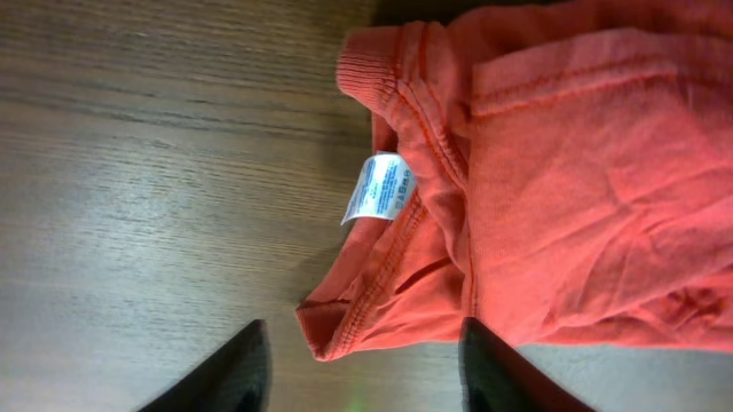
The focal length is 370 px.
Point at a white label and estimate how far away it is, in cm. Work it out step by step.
Location: (385, 184)
Edge pixels: (357, 184), (406, 203)
Size in the image = √((406 − 357)² + (203 − 184)²) = 53 px
Actual size ≈ 2.2 cm
Depth = focal length × actual size / size in the image = 370 × 2.2 / 53 = 15.4 cm
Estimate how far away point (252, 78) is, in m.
0.139
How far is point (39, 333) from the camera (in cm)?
22.9
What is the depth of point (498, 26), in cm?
11.0
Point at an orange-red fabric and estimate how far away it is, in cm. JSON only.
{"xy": [551, 109], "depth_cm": 10.5}
